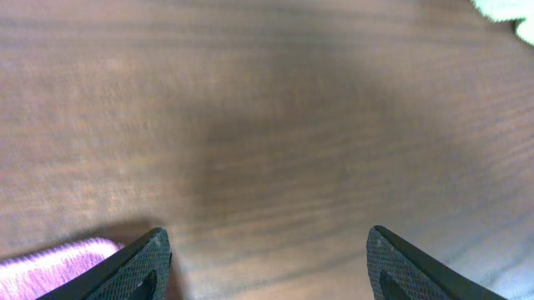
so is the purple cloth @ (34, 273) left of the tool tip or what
yes
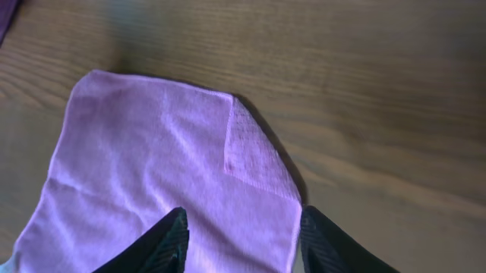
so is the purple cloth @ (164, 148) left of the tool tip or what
yes
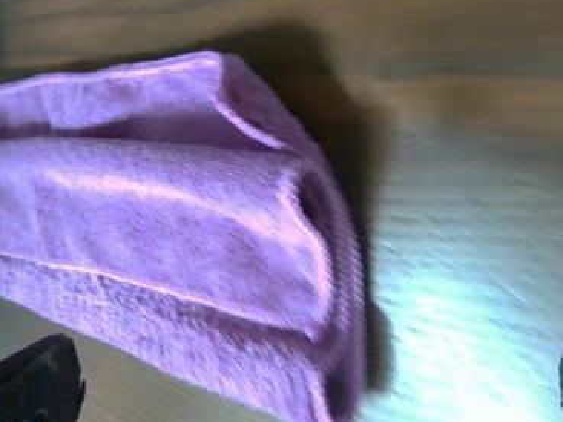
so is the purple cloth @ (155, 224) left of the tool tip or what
yes
